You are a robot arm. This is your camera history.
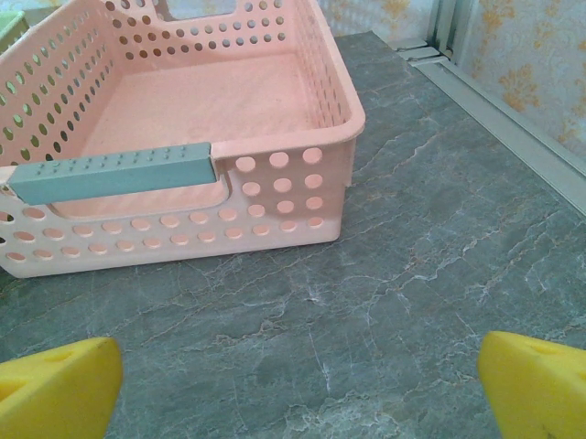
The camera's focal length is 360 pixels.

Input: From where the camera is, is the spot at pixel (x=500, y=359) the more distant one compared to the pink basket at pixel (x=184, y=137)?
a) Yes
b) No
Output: b
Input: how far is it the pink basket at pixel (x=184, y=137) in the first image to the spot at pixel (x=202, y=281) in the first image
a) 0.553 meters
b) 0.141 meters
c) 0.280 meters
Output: b
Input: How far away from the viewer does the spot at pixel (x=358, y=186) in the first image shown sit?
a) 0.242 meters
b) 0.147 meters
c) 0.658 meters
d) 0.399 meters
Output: a
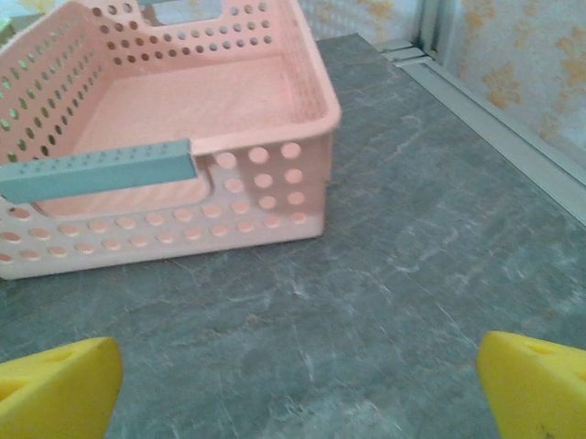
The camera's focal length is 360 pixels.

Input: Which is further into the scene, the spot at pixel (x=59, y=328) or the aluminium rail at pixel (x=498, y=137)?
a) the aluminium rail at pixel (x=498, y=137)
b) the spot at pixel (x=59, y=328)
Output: a
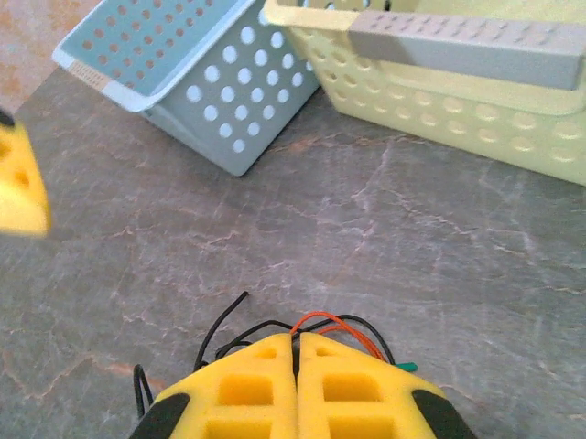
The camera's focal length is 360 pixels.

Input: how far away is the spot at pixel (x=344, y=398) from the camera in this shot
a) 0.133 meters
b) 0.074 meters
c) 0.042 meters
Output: b
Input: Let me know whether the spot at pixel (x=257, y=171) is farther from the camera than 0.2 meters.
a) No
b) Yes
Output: b
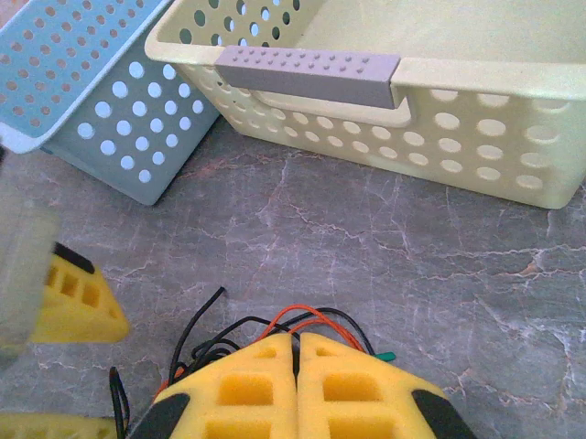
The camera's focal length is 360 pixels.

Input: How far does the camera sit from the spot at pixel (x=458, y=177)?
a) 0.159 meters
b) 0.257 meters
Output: a
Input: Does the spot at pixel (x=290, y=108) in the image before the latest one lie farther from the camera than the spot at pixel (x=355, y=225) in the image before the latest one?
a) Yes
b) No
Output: a
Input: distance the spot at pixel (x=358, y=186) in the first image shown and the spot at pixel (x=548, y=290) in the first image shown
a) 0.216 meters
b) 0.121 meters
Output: b
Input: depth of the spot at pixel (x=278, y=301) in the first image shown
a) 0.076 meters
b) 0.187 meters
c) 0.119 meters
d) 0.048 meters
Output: b
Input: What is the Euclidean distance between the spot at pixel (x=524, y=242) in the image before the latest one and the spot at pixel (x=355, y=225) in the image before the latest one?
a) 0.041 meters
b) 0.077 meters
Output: b
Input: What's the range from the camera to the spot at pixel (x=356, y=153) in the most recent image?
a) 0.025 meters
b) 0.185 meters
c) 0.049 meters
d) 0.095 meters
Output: b
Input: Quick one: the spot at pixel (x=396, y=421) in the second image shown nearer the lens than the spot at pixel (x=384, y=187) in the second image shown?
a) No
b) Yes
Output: b
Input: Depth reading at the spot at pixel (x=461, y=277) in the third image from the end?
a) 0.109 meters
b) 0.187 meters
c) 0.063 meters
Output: b
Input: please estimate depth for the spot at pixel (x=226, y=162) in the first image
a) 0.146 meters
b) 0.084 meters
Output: a
